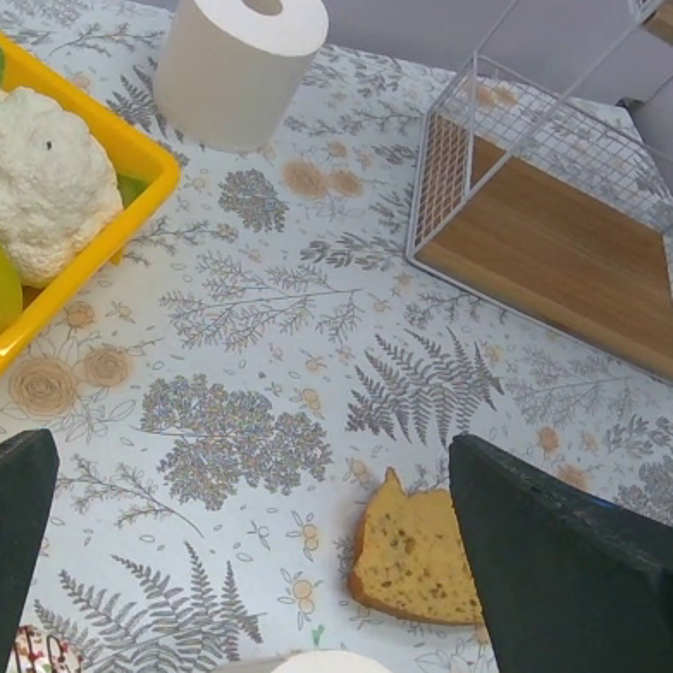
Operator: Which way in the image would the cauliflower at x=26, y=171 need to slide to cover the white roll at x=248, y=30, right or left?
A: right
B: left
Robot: A
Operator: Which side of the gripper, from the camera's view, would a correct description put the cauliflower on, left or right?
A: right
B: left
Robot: B
